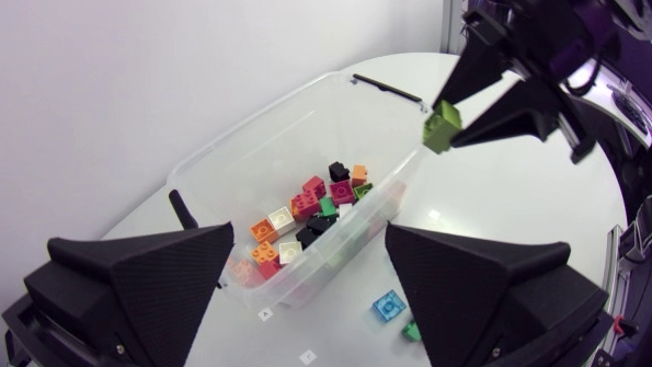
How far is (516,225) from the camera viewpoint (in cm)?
33.3

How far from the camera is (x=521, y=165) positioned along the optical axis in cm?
40.7

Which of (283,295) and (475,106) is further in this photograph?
(475,106)

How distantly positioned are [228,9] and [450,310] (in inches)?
22.45

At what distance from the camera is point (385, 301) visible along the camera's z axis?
28.2 centimetres

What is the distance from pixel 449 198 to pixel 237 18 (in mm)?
552

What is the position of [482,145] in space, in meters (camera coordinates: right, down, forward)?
(0.340, -0.076, 0.456)

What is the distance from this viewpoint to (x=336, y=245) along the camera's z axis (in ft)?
0.613

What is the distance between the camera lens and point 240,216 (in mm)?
337

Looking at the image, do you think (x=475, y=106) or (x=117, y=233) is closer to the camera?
(x=117, y=233)

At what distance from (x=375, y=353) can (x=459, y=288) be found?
0.893ft

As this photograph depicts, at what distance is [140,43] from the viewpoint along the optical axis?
0.997ft

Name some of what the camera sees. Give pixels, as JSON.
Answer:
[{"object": "clear container", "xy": [254, 151]}]

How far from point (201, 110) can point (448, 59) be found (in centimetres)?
80.5

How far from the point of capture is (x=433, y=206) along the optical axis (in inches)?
15.13

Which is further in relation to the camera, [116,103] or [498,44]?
[116,103]

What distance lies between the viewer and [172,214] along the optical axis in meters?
0.426

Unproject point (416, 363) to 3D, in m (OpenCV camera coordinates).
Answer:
(0.119, 0.229, 0.239)
